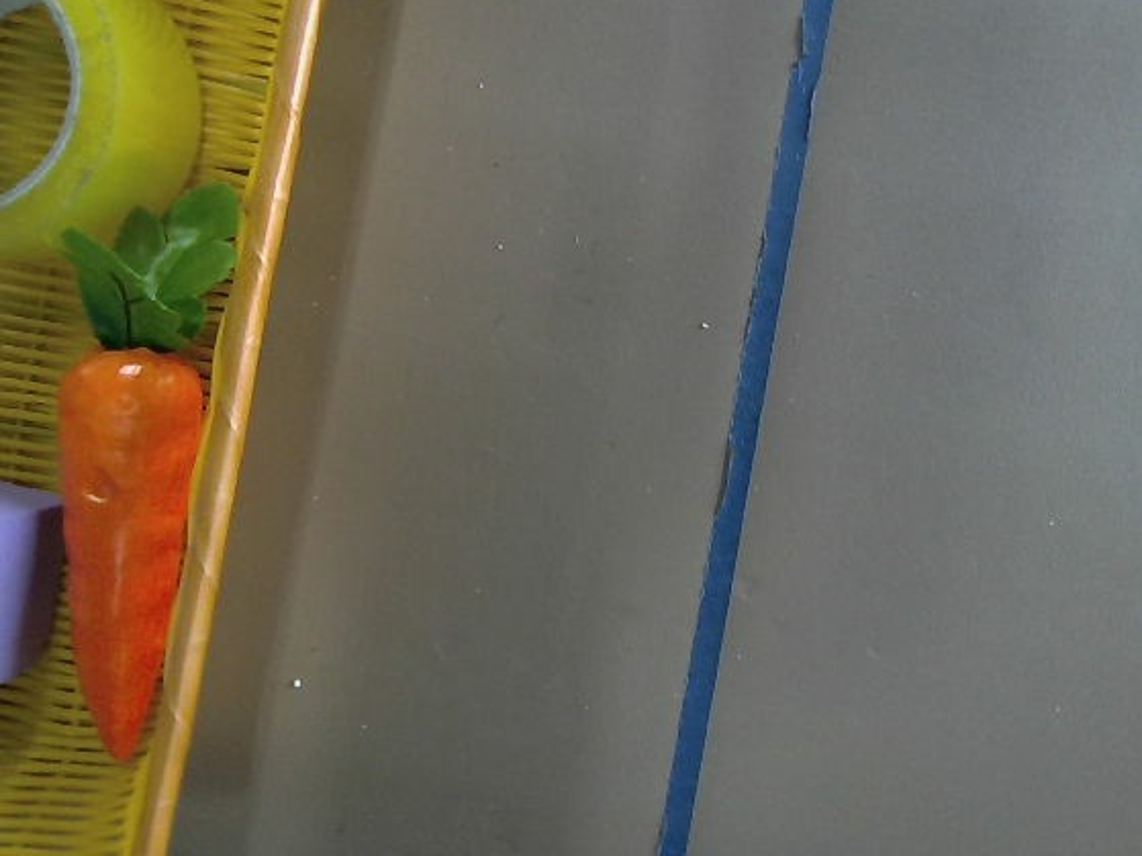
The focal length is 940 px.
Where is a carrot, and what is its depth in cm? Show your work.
Pixel: (133, 397)
Endpoints: (104, 743), (152, 216)
Span in the image = √((152 - 104)² + (743 - 216)²) = 529 px
Actual span ≈ 17.9 cm
Distance = focal length · actual span / span in the image = 940 · 17.9 / 529 = 31.8 cm
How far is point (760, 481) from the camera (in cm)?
33.0
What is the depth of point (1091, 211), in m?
0.32
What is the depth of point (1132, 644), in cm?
32.4
